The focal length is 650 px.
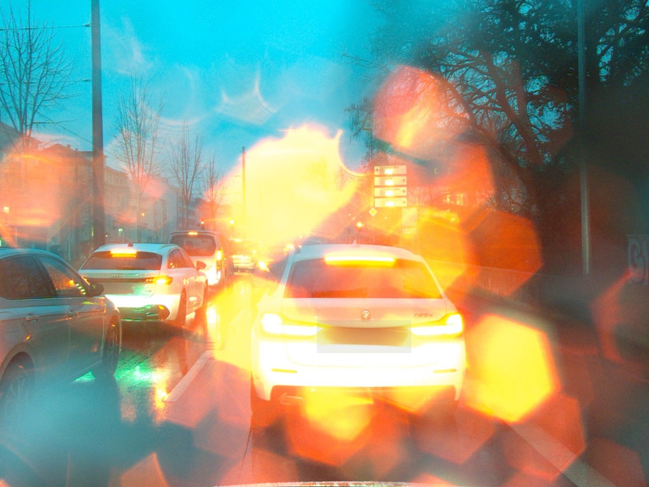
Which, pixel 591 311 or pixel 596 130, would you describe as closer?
pixel 591 311

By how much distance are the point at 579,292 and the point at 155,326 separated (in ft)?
23.2

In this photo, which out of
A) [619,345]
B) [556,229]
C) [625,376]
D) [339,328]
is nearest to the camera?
[339,328]

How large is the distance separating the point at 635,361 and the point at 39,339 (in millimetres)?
7913

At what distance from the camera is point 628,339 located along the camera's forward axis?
31.4 feet

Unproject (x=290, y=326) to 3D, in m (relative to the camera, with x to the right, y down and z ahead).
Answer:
(-0.26, 0.60, 4.97)

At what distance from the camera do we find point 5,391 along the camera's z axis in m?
4.50

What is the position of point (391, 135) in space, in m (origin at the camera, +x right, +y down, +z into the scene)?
(3.24, -5.00, 31.92)

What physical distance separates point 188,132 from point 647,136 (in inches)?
1095

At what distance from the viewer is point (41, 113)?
46.1 ft

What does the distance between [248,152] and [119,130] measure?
37.2 m

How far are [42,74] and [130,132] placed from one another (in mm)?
9417

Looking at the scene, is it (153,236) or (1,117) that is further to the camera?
(1,117)

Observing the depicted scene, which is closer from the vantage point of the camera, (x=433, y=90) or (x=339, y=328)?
(x=339, y=328)

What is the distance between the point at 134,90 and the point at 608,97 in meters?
16.6

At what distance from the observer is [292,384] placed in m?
4.91

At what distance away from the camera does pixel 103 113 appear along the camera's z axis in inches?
755

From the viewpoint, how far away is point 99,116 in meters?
18.8

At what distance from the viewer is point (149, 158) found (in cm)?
2433

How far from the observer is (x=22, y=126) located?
546 inches

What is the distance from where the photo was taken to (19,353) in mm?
4727

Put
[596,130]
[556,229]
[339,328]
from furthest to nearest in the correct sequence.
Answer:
[556,229], [596,130], [339,328]

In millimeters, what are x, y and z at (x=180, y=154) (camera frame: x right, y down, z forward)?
(-7437, -4413, 33746)
